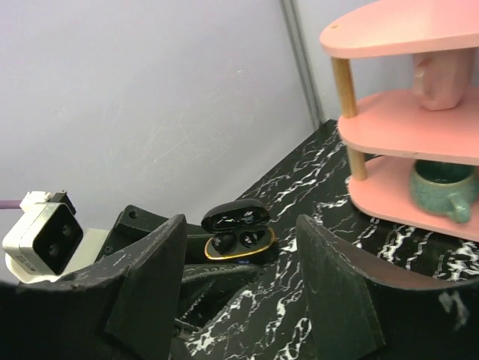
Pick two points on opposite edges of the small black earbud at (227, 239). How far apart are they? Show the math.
Physical span ≈ 1.8 cm
Edge pixels: (213, 247), (235, 236)
Apparent span = sqrt((235 - 213)^2 + (247 - 236)^2) = 25 px
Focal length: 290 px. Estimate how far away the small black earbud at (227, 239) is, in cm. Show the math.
Depth = focal length * physical span / apparent span = 290 * 1.8 / 25 = 20.9 cm
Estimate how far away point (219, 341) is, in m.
0.54
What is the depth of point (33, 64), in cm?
50.1
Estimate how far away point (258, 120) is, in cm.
81.4
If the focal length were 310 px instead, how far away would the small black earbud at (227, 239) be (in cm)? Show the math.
Depth = focal length * physical span / apparent span = 310 * 1.8 / 25 = 22.3 cm
